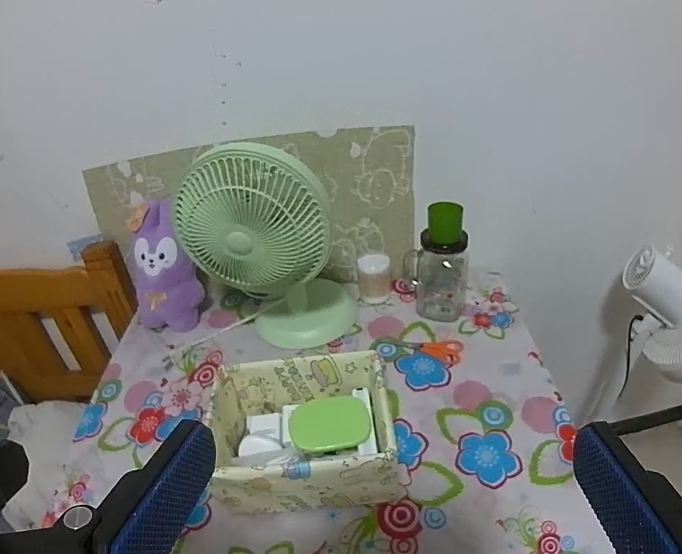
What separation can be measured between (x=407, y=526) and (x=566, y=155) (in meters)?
0.64

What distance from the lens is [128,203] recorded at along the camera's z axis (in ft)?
2.35

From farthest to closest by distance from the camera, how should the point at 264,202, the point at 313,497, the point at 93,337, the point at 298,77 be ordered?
1. the point at 93,337
2. the point at 298,77
3. the point at 264,202
4. the point at 313,497

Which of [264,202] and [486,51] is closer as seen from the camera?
[264,202]

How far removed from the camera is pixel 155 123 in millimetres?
644

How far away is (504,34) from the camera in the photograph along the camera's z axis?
0.56m

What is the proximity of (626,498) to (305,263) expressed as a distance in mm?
498

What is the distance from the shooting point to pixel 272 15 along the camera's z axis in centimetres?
55.9

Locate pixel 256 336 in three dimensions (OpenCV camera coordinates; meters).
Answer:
(-0.139, 0.095, 0.697)

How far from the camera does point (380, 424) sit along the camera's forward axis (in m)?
0.44

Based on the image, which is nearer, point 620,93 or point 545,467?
point 545,467

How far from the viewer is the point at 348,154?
2.244 ft

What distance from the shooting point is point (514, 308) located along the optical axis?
68.4cm

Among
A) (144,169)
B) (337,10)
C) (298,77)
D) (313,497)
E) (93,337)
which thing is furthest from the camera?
(93,337)

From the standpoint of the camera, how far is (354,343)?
2.163ft

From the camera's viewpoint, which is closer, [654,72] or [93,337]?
[654,72]

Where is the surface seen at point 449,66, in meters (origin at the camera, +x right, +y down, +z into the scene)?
(0.158, -0.328, 0.600)

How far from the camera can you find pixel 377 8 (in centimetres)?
55.2

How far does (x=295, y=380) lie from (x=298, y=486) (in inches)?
5.77

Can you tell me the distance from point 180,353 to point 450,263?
0.45 m

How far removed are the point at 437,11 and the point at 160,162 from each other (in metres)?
0.50

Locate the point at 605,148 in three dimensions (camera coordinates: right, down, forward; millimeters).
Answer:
(470, -243, 655)

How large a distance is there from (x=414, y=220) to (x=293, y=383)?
37.4cm
